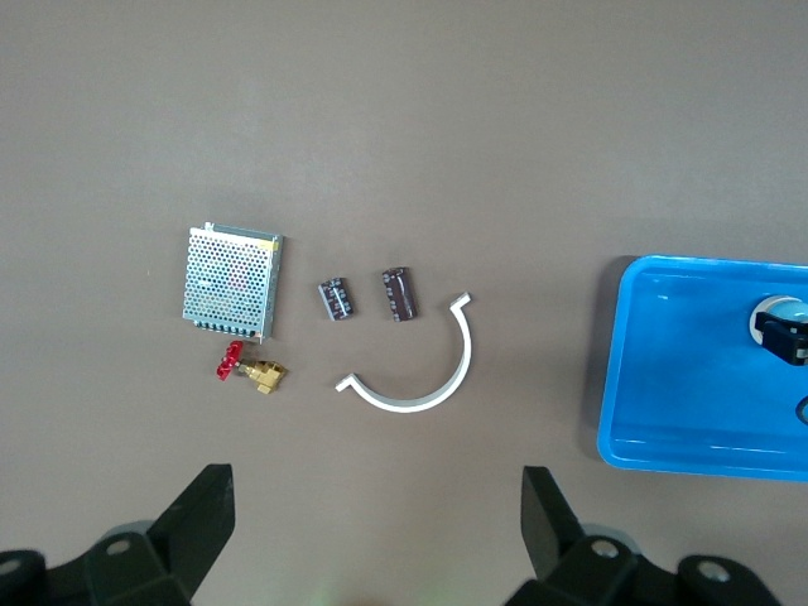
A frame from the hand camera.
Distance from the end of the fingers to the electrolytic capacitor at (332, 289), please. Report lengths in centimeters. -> Roughly 43.3 centimetres.
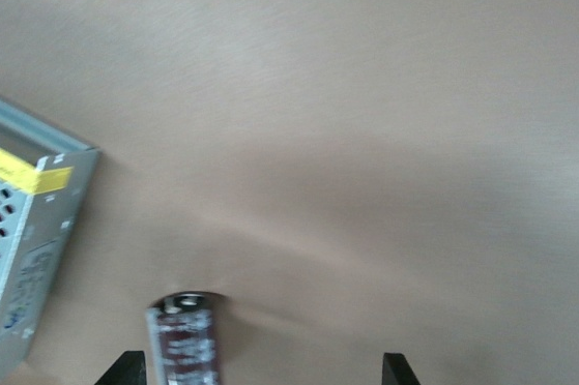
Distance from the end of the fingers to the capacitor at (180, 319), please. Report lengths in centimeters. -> Roughly 4.3 centimetres.
